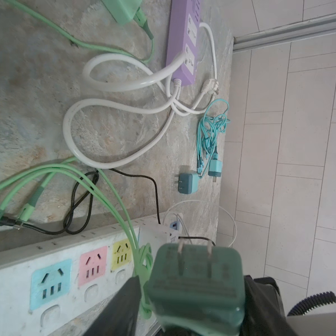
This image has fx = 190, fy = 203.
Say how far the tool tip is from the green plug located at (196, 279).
The gap is 1.8 centimeters.
